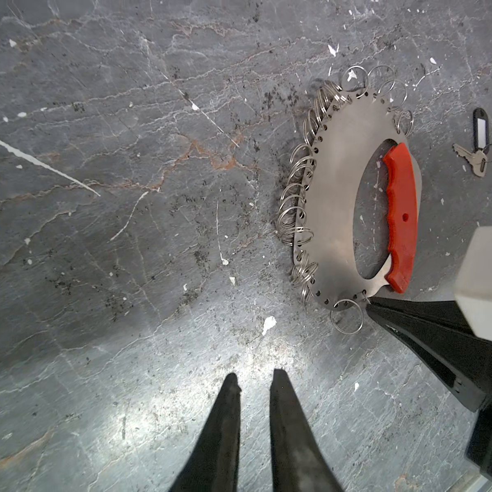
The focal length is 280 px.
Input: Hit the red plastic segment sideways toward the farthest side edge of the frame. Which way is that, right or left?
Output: left
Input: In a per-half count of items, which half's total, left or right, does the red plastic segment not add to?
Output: left
